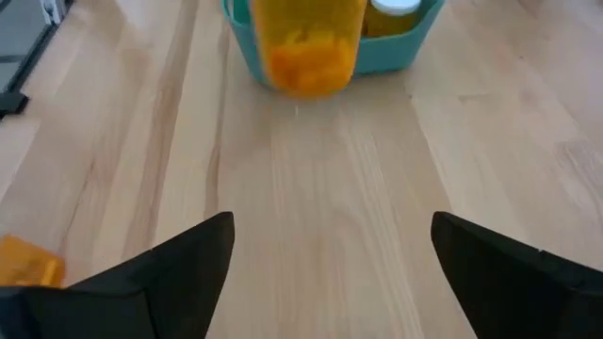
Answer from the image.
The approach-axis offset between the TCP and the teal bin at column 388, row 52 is 21.5cm.
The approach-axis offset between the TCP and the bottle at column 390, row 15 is 21.5cm.
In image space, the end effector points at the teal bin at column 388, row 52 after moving up.
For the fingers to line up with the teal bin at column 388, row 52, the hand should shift 7.0cm right.
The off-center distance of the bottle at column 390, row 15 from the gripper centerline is 6.9cm right.
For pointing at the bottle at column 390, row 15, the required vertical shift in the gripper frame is up.
